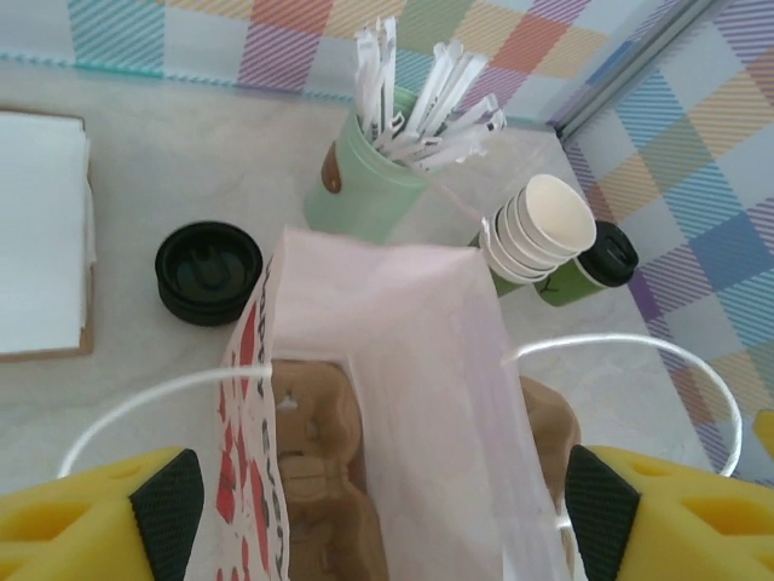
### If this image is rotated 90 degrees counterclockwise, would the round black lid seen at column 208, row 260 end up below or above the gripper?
below

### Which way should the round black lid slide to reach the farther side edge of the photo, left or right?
right

